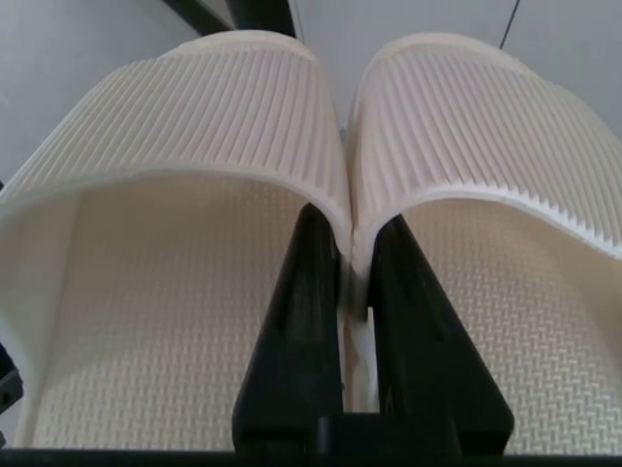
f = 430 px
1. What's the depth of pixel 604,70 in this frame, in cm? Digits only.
35.9
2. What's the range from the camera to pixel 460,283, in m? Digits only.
0.141
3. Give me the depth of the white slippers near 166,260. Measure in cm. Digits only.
15.1
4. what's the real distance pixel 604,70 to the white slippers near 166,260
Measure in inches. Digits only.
15.7
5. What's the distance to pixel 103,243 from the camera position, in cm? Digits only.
13.9
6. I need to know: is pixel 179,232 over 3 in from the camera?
Yes.
